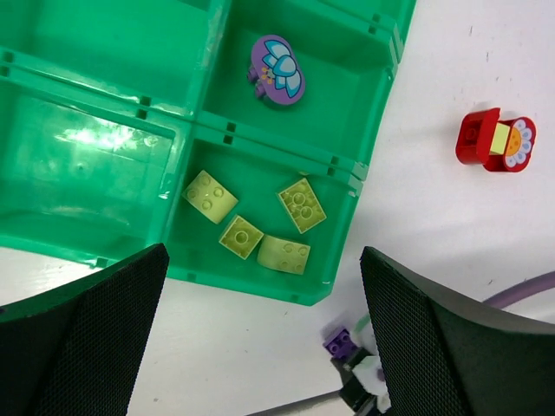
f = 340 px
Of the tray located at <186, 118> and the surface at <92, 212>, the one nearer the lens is the tray located at <186, 118>.
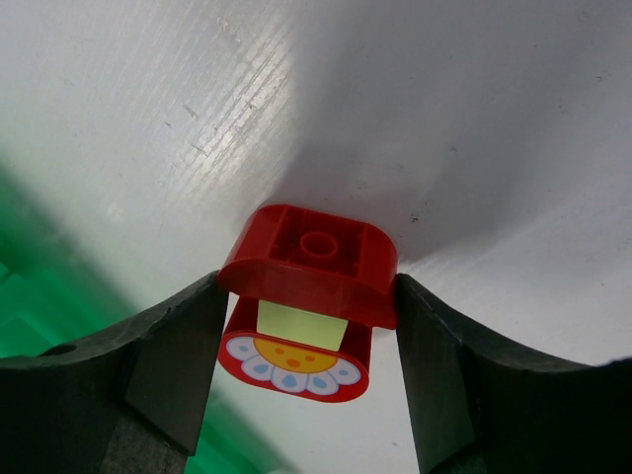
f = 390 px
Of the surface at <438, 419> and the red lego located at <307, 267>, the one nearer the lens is the surface at <438, 419>.
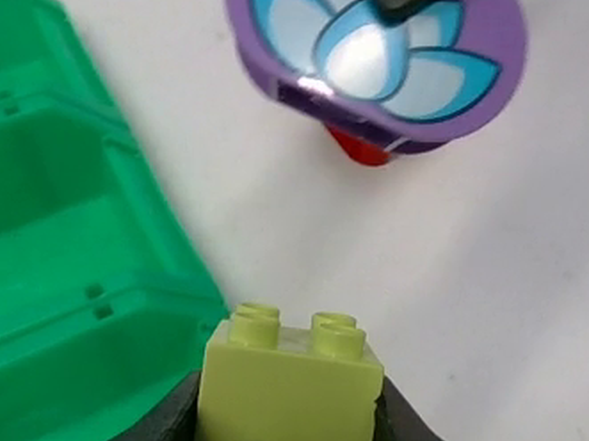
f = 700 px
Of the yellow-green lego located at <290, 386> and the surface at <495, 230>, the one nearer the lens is the yellow-green lego located at <290, 386>.
